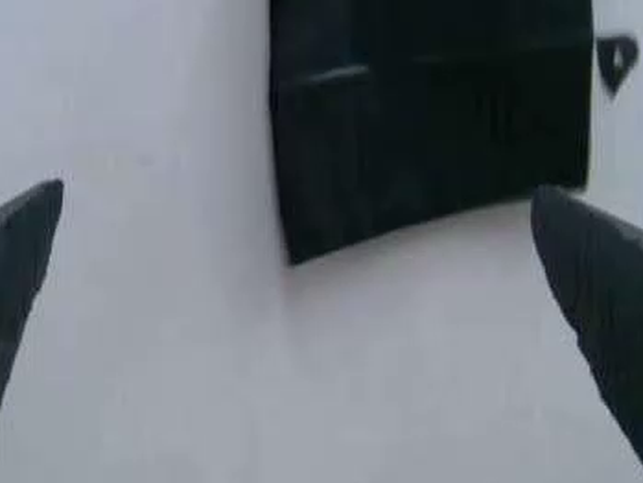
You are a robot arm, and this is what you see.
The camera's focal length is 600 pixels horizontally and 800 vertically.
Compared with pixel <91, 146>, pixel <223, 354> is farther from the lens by 87 millimeters.
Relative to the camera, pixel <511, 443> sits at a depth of 722 millimeters.
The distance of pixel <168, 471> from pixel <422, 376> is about 276 millimeters.
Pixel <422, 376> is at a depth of 662 millimeters.
